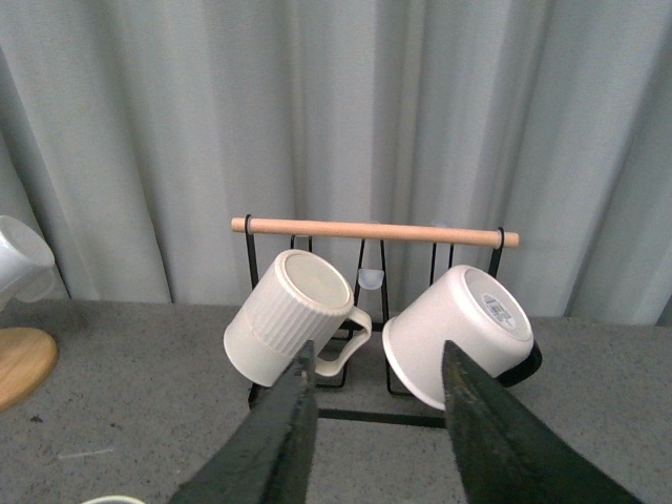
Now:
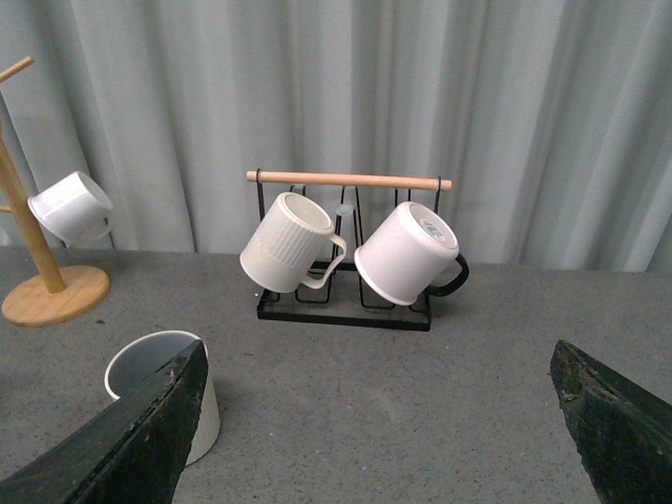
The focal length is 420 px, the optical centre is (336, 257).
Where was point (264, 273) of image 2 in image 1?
[256, 366]
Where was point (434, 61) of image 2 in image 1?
[485, 64]
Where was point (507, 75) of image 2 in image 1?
[581, 81]
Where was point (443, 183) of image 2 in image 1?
[507, 237]
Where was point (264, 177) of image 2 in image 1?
[255, 227]
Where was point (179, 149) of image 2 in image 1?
[145, 178]
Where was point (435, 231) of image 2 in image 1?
[501, 312]
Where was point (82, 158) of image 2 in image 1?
[20, 188]
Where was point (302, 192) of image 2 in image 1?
[308, 245]
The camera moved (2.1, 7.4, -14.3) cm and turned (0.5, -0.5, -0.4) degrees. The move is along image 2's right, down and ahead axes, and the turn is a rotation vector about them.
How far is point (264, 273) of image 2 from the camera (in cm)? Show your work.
Match in image 1: (256, 366)
Lens distortion: small
Without the rotation = (256, 366) rotated by (-0.5, 0.5, 0.4) degrees = (259, 369)
Shift in y = 369 - 273 = 96 px
Pixels from centre = 369 - 257 = 112 px
Depth = (focal length * move down - pixels from centre * move ahead) / shift = (420 * 7.4 - 112 * (-14.3)) / 96 = (3108 - (-1601.6)) / 96 = 4709.6 / 96 = 49.1 cm
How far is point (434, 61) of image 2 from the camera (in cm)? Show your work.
Match in image 1: (485, 64)
Lens distortion: small
Without the rotation = (485, 64) rotated by (-0.5, 0.5, 0.4) degrees = (490, 69)
Shift in x = 490 - 434 = 56 px
Pixels from centre = 490 - 336 = 154 px
Depth = (focal length * move right - pixels from centre * move ahead) / shift = (420 * 2.1 - 154 * (-14.3)) / 56 = (882 - (-2202.2)) / 56 = 3084.2 / 56 = 55.1 cm
